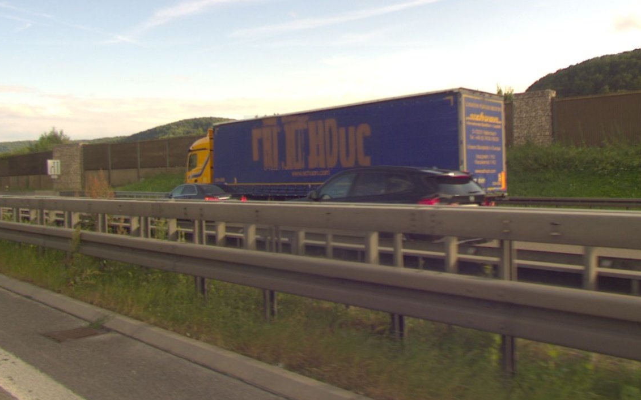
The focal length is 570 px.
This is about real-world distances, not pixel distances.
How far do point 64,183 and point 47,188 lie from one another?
15.6 feet

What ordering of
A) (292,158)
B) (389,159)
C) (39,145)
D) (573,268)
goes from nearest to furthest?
1. (573,268)
2. (389,159)
3. (292,158)
4. (39,145)

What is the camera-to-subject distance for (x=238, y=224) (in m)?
5.68

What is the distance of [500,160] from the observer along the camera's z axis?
15344mm

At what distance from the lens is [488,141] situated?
15601 millimetres

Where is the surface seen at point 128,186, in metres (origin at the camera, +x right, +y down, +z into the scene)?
(-19.54, -1.35, 60.82)

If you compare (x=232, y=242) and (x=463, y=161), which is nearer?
(x=232, y=242)

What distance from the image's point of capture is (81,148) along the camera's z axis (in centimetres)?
6674

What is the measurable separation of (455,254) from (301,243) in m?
2.16

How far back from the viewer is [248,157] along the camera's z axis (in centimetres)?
2434

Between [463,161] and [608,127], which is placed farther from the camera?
[608,127]

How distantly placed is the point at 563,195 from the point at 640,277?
292cm

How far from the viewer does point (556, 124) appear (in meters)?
16.7

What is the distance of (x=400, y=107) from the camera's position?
17956 mm

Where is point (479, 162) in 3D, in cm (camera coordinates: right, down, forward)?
(460, -104, 1587)

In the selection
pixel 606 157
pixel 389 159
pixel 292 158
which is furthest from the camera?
pixel 606 157

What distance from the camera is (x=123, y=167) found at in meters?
61.9

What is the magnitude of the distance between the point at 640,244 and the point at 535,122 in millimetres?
13708

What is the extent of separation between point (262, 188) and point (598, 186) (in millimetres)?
14440

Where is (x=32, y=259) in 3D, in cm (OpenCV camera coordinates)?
(-497, 99, 1053)

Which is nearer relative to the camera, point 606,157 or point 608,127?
point 606,157

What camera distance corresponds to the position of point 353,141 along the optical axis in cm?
1963

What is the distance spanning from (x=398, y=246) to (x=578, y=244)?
3.22 metres
